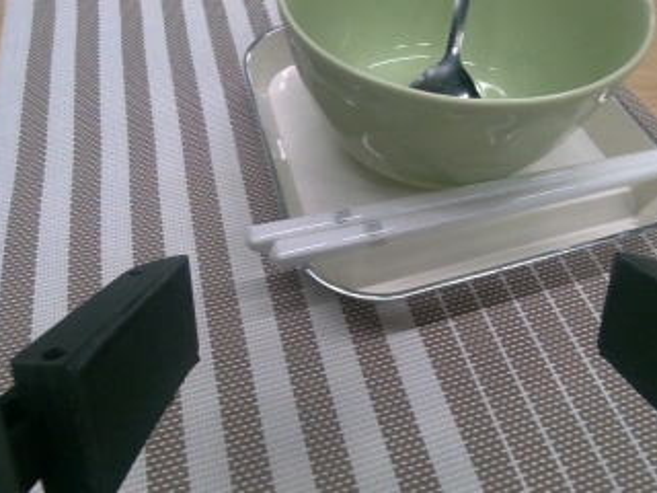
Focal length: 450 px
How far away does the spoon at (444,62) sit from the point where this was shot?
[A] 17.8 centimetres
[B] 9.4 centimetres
A
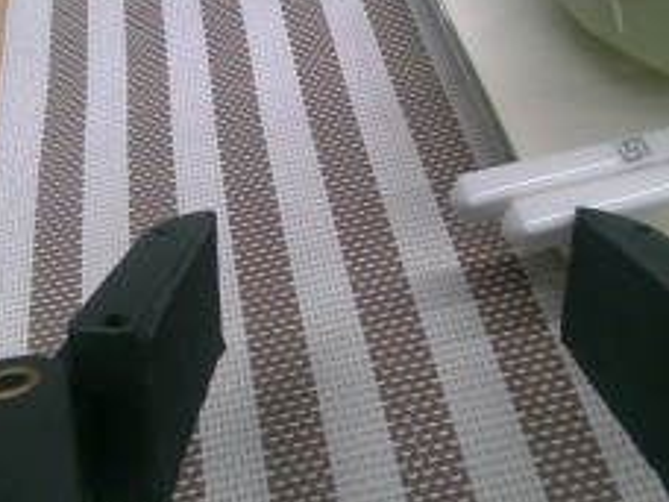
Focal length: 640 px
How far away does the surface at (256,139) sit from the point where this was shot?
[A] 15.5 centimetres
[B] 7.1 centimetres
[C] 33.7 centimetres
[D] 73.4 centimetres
A
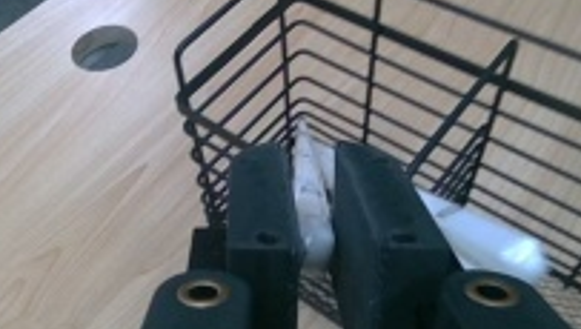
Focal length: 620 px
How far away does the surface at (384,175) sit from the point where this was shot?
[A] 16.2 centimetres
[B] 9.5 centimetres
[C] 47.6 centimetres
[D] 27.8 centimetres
B
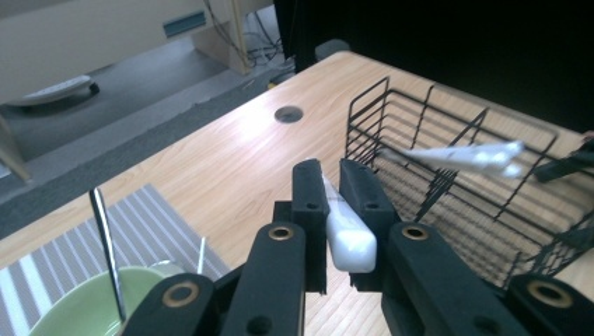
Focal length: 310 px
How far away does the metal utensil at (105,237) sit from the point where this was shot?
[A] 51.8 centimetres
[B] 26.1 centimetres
B
